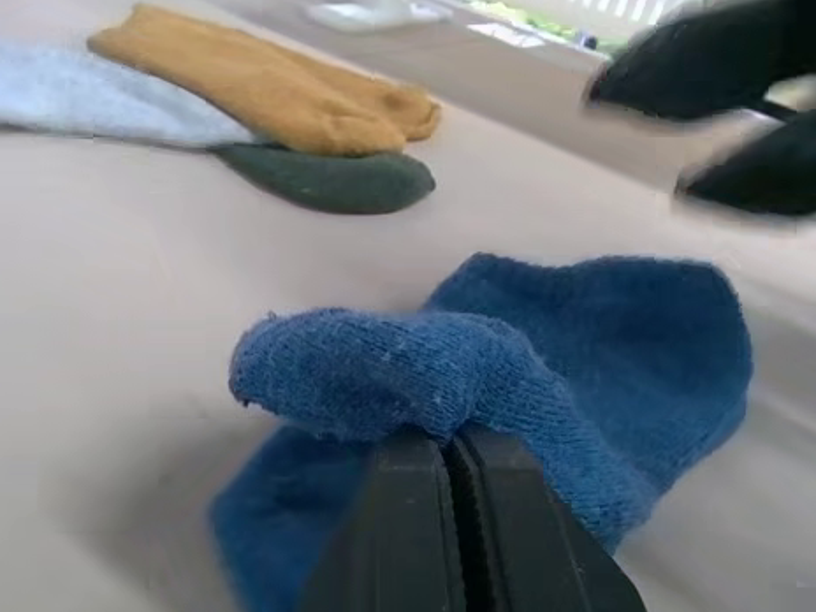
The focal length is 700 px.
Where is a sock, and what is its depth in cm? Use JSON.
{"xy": [317, 108], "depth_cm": 30.2}
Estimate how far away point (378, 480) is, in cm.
7.7
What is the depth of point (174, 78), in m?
0.306
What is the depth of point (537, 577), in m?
0.065
